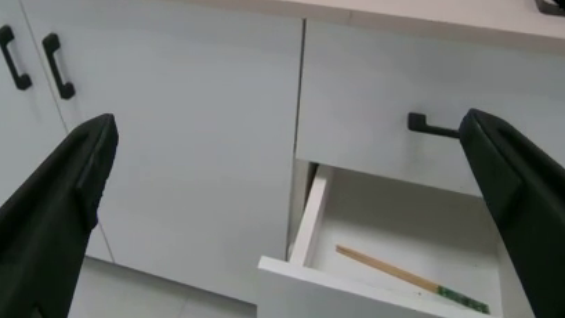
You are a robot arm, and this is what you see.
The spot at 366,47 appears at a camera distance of 51.0 centimetres.
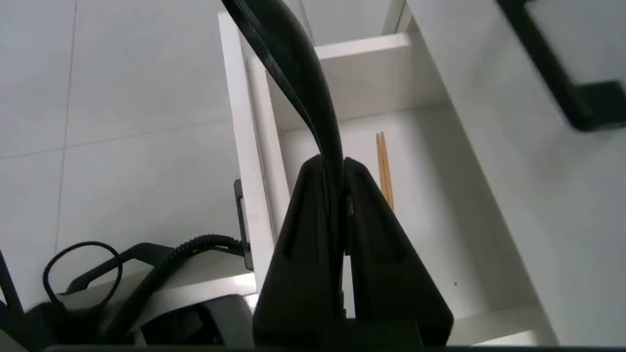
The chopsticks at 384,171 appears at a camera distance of 44.0 centimetres.
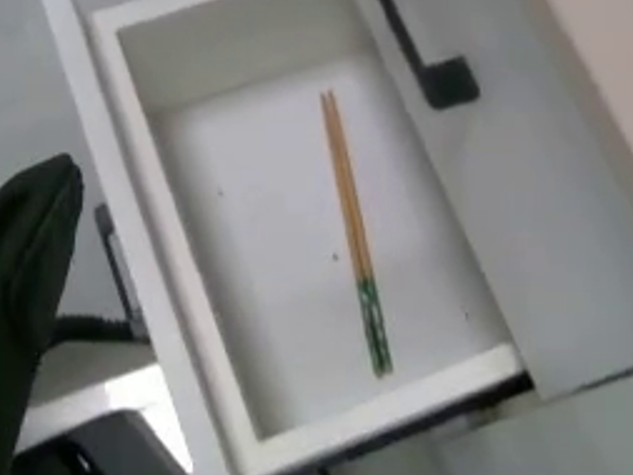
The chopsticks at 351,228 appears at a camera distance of 65.3 centimetres.
